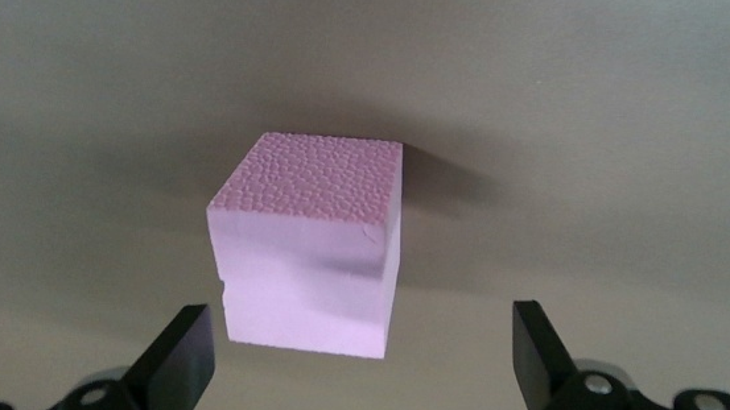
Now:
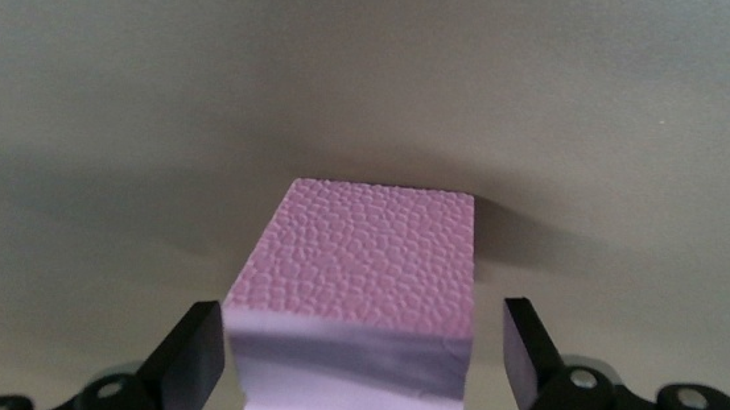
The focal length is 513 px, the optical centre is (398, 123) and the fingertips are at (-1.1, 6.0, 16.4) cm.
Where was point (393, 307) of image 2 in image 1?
[330, 208]
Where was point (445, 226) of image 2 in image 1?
[377, 162]
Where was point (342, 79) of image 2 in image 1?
[300, 52]
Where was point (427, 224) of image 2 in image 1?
[363, 161]
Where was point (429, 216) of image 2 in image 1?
[365, 156]
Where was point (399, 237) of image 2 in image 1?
[340, 169]
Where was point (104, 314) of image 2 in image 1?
[105, 258]
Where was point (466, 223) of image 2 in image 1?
[393, 160]
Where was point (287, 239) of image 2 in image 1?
[255, 170]
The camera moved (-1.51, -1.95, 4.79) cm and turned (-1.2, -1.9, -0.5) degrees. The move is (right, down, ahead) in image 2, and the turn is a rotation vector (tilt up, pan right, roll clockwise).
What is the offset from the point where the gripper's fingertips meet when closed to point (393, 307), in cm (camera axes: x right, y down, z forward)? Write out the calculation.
Match in image 1: (330, 208)
Lens distortion: small
With the camera's turn undone = (330, 208) rotated by (1.2, 1.9, 0.5) degrees = (347, 196)
Parallax in y = 196 - 307 = -111 px
Pixels from centre = 196 - 123 = 73 px
Depth = (focal length * move down - pixels from centre * move ahead) / parallax = (513 * (-1.95) - 73 * 4.79) / (-111) = (-1000.35 - 349.67) / (-111) = -1350.02 / (-111) = 12.2 cm
Right of the camera = (x - centre x) * depth / focal length = (393 - 398) * 12.2 / 513 = -0.1 cm
Down from the camera = (y - centre y) * depth / focal length = (307 - 123) * 12.2 / 513 = 4.4 cm
From the fingertips = (right, down, depth) - fingertips = (-0.1, 4.4, 12.2) - (-1.1, 6.0, 16.4) = (1.0, -1.6, -4.2) cm
Is that point where the fingertips would close? no
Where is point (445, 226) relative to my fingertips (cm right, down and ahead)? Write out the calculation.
Match in image 1: (377, 162)
Lens distortion: small
With the camera's turn undone = (377, 162) rotated by (1.2, 1.9, 0.5) degrees = (394, 151)
Parallax in y = 151 - 226 = -75 px
Pixels from centre = 151 - 123 = 28 px
Depth = (focal length * move down - pixels from centre * move ahead) / parallax = (513 * (-1.95) - 28 * 4.79) / (-75) = (-1000.35 - 134.12) / (-75) = -1134.47 / (-75) = 15.1 cm
Right of the camera = (x - centre x) * depth / focal length = (445 - 398) * 15.1 / 513 = 1.4 cm
Down from the camera = (y - centre y) * depth / focal length = (226 - 123) * 15.1 / 513 = 3.0 cm
From the fingertips = (right, down, depth) - fingertips = (1.4, 3.0, 15.1) - (-1.1, 6.0, 16.4) = (2.5, -3.0, -1.3) cm
Is that point where the fingertips would close? no
